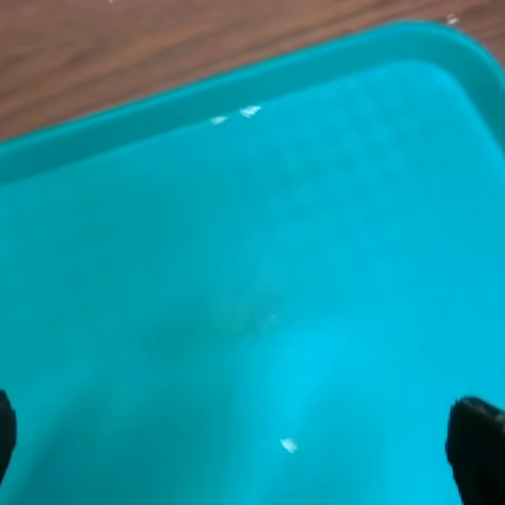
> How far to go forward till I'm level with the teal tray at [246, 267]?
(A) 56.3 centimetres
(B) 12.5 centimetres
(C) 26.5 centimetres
B
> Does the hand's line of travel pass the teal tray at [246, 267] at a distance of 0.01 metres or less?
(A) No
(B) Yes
A
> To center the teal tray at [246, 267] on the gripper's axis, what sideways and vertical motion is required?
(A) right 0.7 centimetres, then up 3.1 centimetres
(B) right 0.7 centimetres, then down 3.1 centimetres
B
